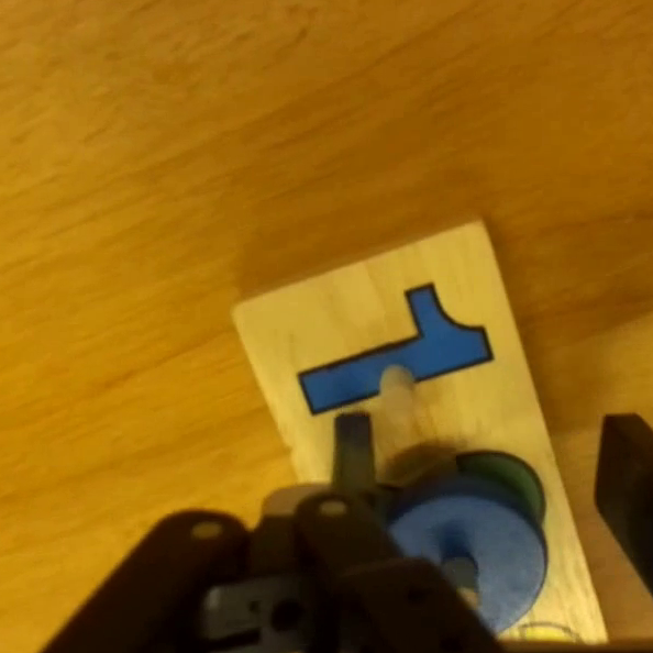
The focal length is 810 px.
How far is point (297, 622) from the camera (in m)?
0.118
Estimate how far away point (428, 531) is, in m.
0.167
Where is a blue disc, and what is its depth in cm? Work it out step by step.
Location: (455, 517)
Opposite edges: (417, 487), (538, 593)
Apparent size = sqrt((538 - 417)^2 + (593 - 487)^2) = 161 px
Real size ≈ 3.4 cm
Depth = focal length * real size / apparent size = 810 * 3.4 / 161 = 17.1 cm
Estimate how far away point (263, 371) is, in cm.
17.5
